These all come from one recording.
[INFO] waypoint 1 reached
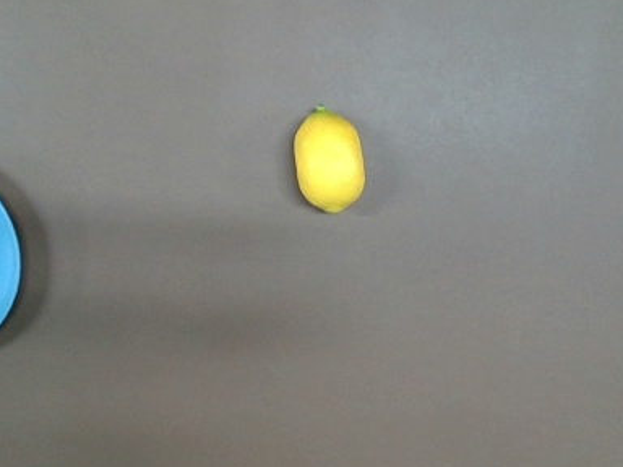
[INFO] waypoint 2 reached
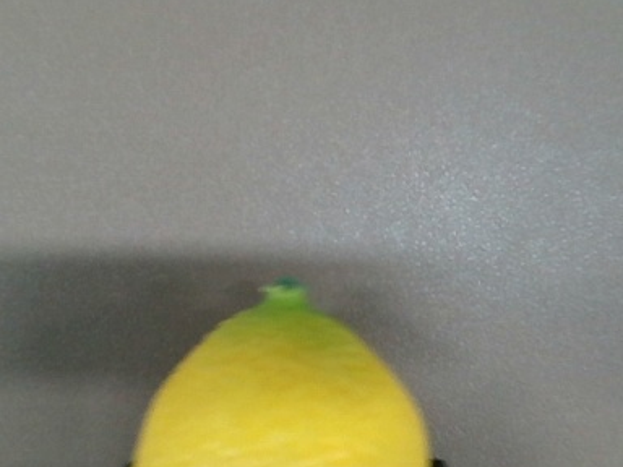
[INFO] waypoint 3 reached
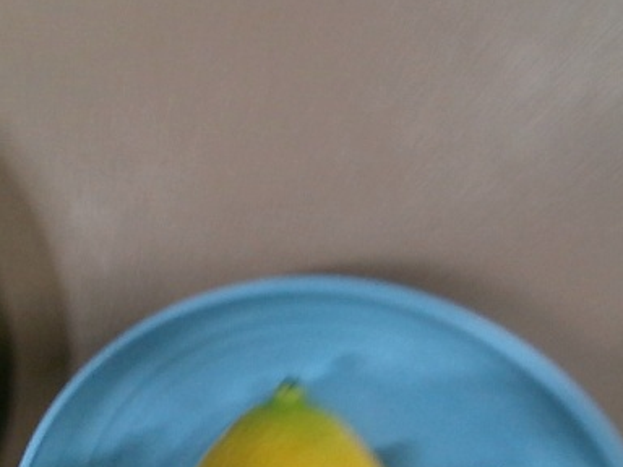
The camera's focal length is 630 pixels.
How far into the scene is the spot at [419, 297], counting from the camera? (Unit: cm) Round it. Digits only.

19

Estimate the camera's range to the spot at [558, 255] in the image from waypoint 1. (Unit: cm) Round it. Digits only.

59

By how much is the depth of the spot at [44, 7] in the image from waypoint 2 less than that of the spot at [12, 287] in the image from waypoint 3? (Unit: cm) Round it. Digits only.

6

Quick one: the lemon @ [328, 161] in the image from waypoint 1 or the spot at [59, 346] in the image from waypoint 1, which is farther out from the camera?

spot at [59, 346] in the image from waypoint 1

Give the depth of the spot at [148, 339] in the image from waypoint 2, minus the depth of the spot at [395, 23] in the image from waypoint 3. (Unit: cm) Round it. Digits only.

-4

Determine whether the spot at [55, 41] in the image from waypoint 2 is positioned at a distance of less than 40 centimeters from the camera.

yes

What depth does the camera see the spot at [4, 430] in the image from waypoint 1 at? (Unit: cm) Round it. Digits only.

63

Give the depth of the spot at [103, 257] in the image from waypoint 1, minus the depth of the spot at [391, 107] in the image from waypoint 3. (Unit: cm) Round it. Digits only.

41

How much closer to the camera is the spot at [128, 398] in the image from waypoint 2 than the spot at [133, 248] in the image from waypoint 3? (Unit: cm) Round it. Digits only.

5

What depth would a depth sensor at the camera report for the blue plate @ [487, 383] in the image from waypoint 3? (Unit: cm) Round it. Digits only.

18

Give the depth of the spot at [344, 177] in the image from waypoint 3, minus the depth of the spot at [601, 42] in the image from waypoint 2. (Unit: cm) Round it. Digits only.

4

